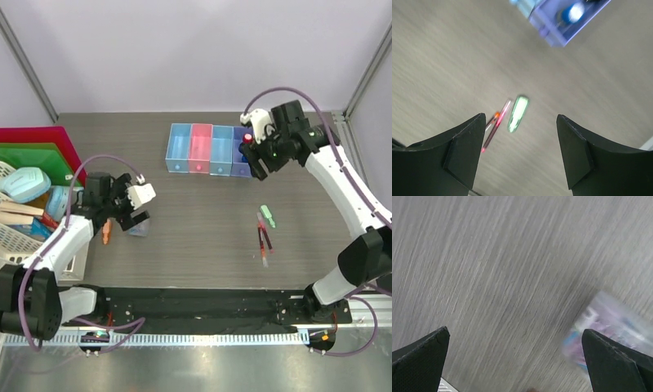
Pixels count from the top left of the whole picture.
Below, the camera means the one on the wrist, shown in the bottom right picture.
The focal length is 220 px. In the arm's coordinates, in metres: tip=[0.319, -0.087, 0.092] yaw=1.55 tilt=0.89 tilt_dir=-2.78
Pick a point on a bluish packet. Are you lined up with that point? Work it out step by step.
Bluish packet: pixel (614, 333)
Where the gripper would land, going straight down: (551, 318)
Gap right in the picture ≈ 0.058 m
Gap up in the picture ≈ -0.011 m
Picture right, in the arm's axes = (cos(yaw), sin(yaw)) = (cos(1.55), sin(1.55)) = (0.021, 1.000)
Picture up, in the arm's axes = (-sin(yaw), cos(yaw)) = (-1.000, 0.021)
Move = gap right * picture right + gap up * picture up = 0.058 * (0.021, 1.000) + (-0.011) * (-1.000, 0.021) = (0.012, 0.058) m
Target = tip + move = (0.319, -0.087) + (0.012, 0.058) = (0.331, -0.029) m
Length of the move = sqrt(0.012^2 + 0.058^2) = 0.059 m
Lined up (within 0.02 m)? 0.059 >= 0.02, so no
